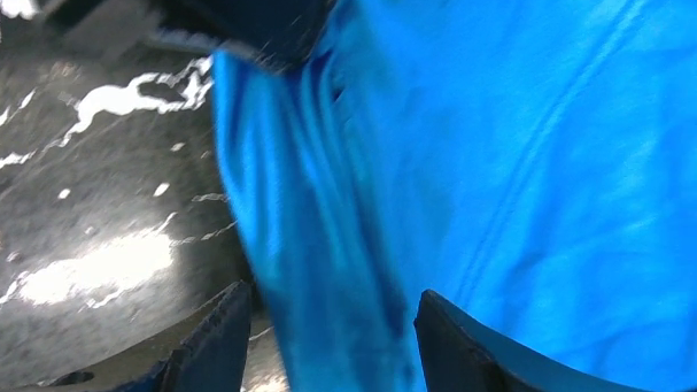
* **gripper lateral delta to the blue cloth @ (481, 140):** 55 mm to the right
* **gripper approach offset of the blue cloth @ (481, 140):** 51 mm
